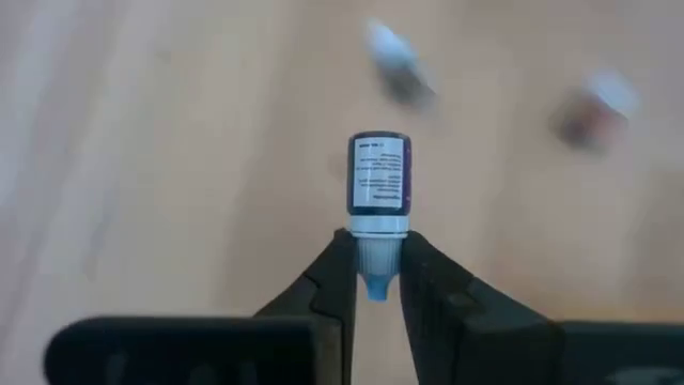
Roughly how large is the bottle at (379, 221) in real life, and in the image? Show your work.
Real span ≈ 4.7 cm
Endpoints: (379, 132), (379, 301)
Apparent span = 301 - 132 = 169 px
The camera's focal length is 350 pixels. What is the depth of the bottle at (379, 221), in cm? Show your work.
Depth = focal length · real span / apparent span = 350 · 4.7 / 169 = 9.7 cm
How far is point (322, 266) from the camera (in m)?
0.08
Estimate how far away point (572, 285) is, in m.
0.21
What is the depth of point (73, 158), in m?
0.19
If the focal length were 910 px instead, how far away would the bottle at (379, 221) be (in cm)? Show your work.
Depth = focal length · real span / apparent span = 910 · 4.7 / 169 = 25.3 cm
